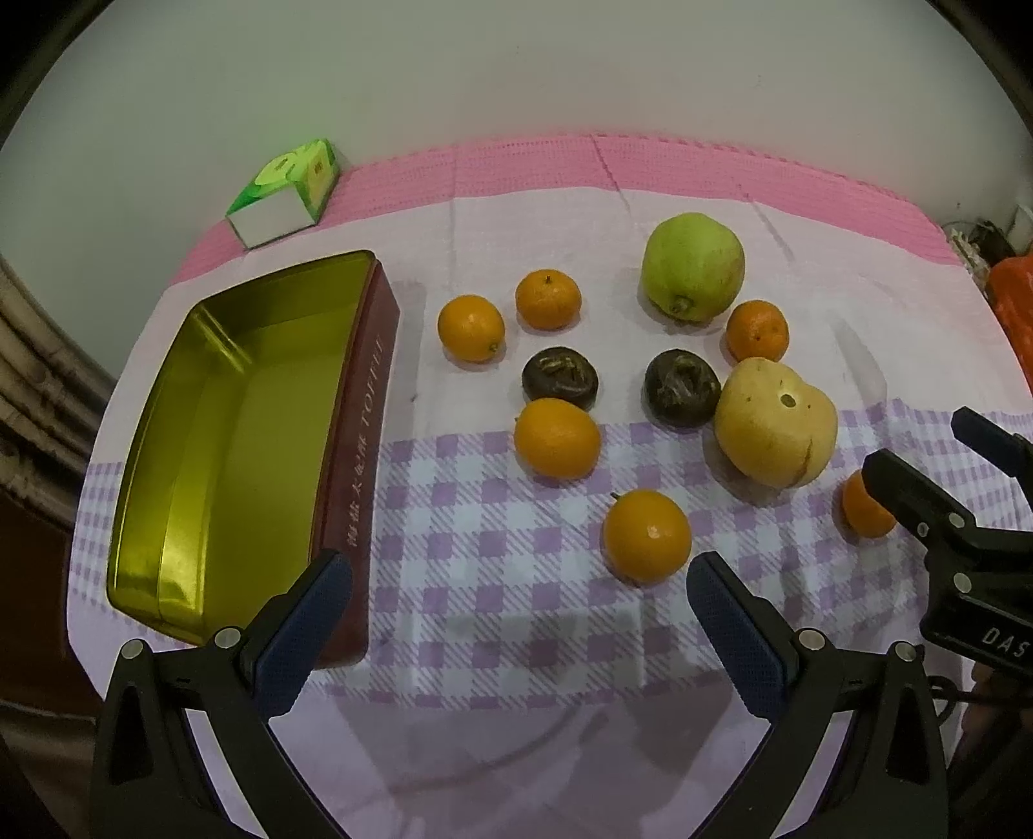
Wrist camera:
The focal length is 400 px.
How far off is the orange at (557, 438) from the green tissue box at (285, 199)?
36.7cm.
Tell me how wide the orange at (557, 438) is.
4.0cm.
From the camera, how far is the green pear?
18.9cm.
